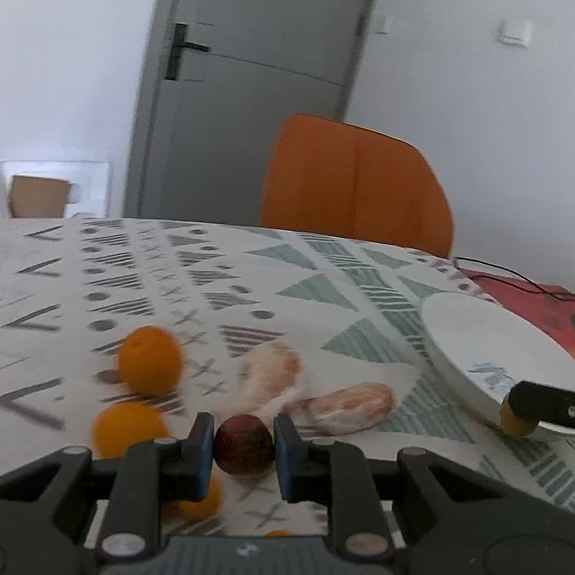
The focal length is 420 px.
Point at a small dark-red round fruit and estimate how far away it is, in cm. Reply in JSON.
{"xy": [242, 444], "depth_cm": 12.9}
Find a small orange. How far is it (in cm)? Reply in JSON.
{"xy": [149, 356], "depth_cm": 23.4}
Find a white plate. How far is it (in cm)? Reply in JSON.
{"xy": [480, 346], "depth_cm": 37.6}
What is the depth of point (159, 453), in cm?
9.6
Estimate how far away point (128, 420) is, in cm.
19.1
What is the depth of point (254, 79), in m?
1.482
